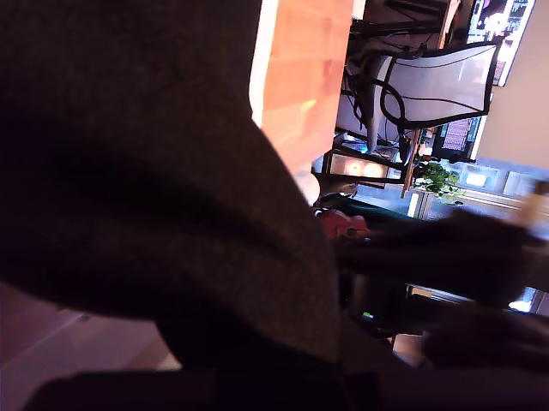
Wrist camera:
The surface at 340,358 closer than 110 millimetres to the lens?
Yes
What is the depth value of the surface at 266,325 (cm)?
About 8.5 centimetres
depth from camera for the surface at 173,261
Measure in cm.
About 8.2 centimetres
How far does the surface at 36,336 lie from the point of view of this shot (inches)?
About 7.6 inches
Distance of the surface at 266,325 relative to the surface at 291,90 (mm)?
About 365 millimetres
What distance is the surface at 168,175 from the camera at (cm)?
About 8.1 centimetres
